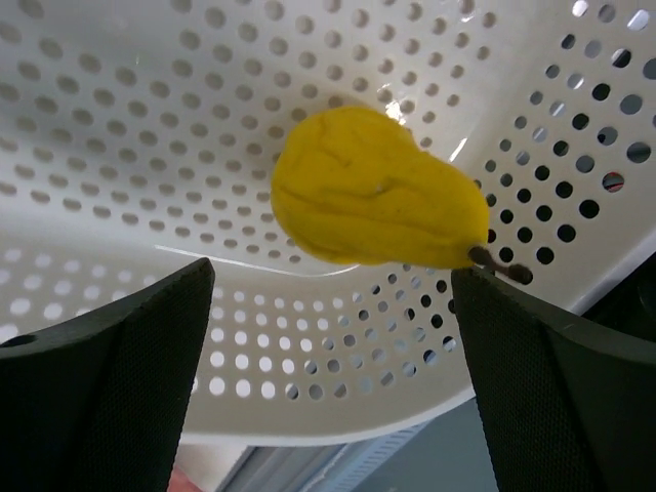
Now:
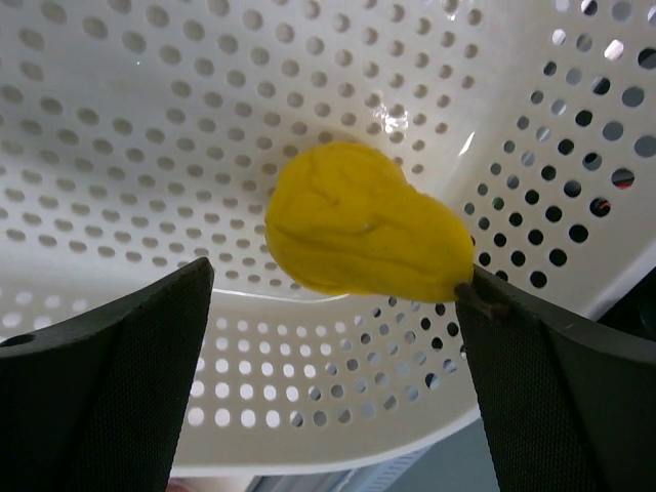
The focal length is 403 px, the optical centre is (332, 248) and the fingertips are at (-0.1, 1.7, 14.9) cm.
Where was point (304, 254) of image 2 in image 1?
[311, 217]
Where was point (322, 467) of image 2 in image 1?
[317, 440]
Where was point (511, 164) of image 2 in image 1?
[522, 140]
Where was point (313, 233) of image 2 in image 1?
[321, 195]
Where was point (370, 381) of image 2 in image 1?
[367, 357]
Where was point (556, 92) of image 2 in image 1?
[573, 66]
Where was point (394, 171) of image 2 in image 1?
[406, 136]
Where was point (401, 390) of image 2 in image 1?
[398, 366]
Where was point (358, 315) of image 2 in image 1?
[356, 292]
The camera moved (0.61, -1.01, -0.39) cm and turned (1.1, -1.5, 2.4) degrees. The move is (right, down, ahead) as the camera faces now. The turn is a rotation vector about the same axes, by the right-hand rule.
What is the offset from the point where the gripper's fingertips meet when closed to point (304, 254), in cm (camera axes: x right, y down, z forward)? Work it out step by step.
In image 1: (311, 217)
Lens distortion: small
With the camera's turn undone = (311, 217) rotated by (-1.1, 1.5, -2.4) degrees = (320, 225)
Shift in y = 225 - 254 = -29 px
Pixels from centre = 225 - 248 = -23 px
Depth = (focal length * move down - pixels from centre * move ahead) / shift = (403 * (-1.01) - (-23) * (-0.39)) / (-29) = (-407.03 - 8.97) / (-29) = -416 / (-29) = 14.3 cm
Right of the camera = (x - centre x) * depth / focal length = (304 - 332) * 14.3 / 403 = -1.0 cm
Down from the camera = (y - centre y) * depth / focal length = (254 - 248) * 14.3 / 403 = 0.2 cm
From the fingertips = (right, down, depth) - fingertips = (-1.0, 0.2, 14.3) - (-0.1, 1.7, 14.9) = (-0.9, -1.5, -0.6) cm
Is that point where the fingertips would close? maybe
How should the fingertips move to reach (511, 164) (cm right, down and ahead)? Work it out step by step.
In image 1: (522, 140)
Lens distortion: small
With the camera's turn undone = (522, 140) rotated by (-1.1, 1.5, -2.4) degrees = (529, 139)
Shift in y = 139 - 164 = -25 px
Pixels from centre = 139 - 248 = -109 px
Depth = (focal length * move down - pixels from centre * move ahead) / shift = (403 * (-1.01) - (-109) * (-0.39)) / (-25) = (-407.03 - 42.51) / (-25) = -449.54 / (-25) = 18.0 cm
Right of the camera = (x - centre x) * depth / focal length = (511 - 332) * 18.0 / 403 = 8.0 cm
Down from the camera = (y - centre y) * depth / focal length = (164 - 248) * 18.0 / 403 = -3.8 cm
From the fingertips = (right, down, depth) - fingertips = (8.0, -3.8, 18.0) - (-0.1, 1.7, 14.9) = (8.1, -5.5, 3.1) cm
Is that point where the fingertips would close? no
